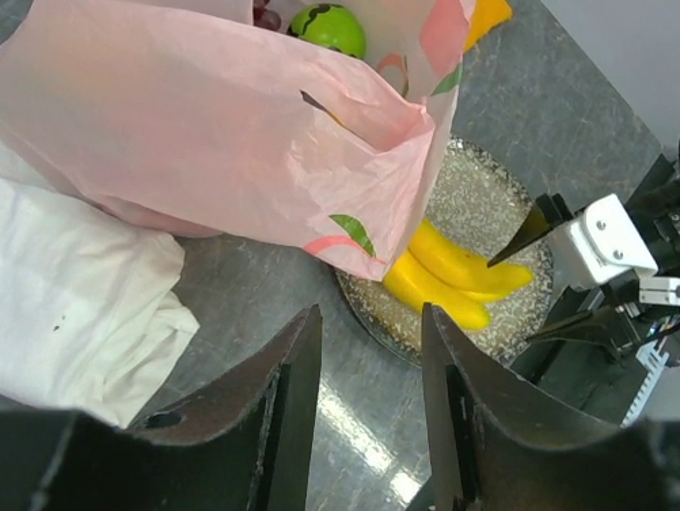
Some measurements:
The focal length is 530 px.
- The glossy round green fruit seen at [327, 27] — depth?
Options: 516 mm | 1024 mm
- 516 mm
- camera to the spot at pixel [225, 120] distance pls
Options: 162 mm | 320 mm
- 320 mm
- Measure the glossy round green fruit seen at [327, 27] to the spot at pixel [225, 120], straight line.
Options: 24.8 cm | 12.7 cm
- 24.8 cm
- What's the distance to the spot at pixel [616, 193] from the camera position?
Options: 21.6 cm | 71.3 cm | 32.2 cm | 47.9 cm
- 71.3 cm
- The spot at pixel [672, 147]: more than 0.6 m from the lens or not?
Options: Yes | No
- Yes
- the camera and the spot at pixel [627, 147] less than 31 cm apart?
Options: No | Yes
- No
